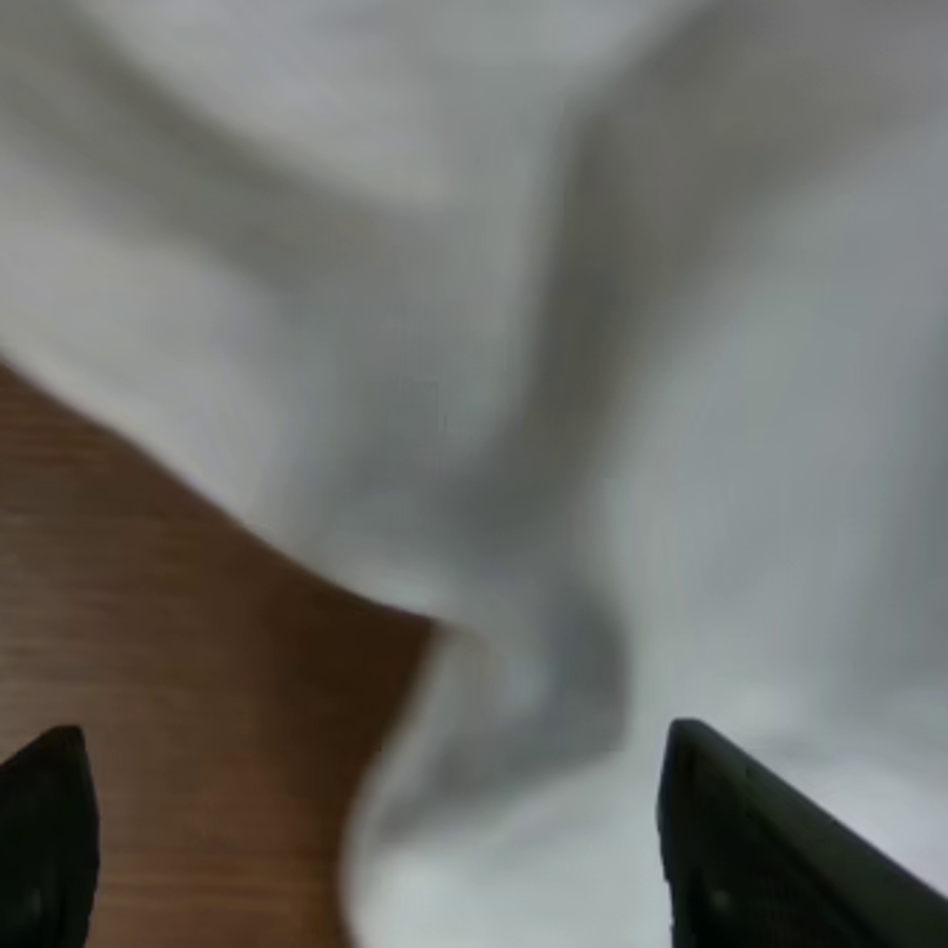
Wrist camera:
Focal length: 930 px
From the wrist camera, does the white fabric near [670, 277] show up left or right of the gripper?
right
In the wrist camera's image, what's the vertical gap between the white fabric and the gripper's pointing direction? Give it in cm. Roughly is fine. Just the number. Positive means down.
-4
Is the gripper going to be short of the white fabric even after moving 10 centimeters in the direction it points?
No
